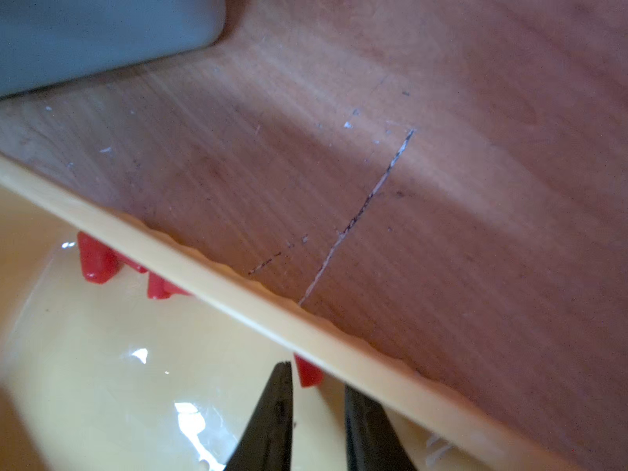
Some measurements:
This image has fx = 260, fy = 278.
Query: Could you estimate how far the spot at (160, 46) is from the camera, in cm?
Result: roughly 13.4cm
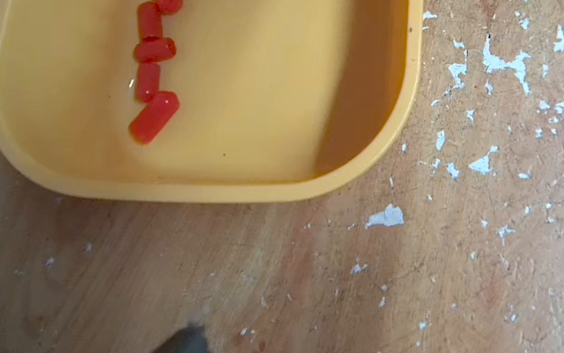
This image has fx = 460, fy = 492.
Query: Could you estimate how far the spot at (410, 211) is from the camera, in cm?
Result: roughly 21.7cm
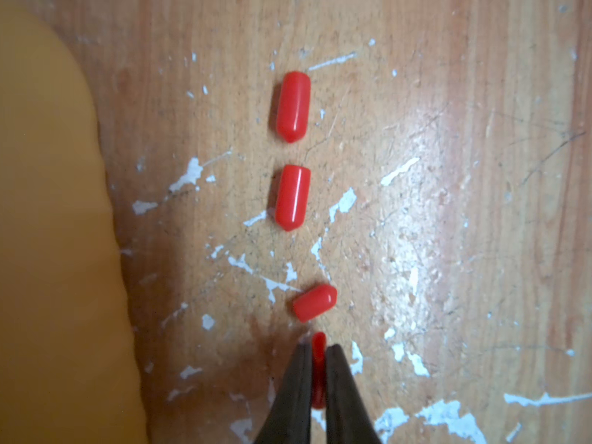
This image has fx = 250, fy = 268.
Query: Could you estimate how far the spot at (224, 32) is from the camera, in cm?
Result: roughly 9.8cm
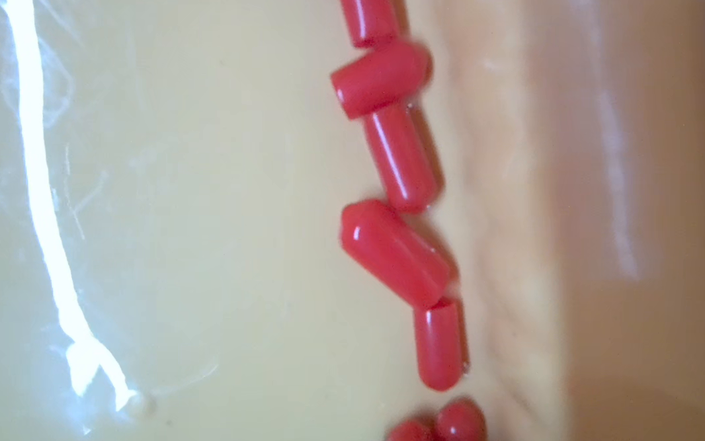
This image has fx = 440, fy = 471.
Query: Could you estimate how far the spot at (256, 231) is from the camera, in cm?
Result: roughly 9.5cm
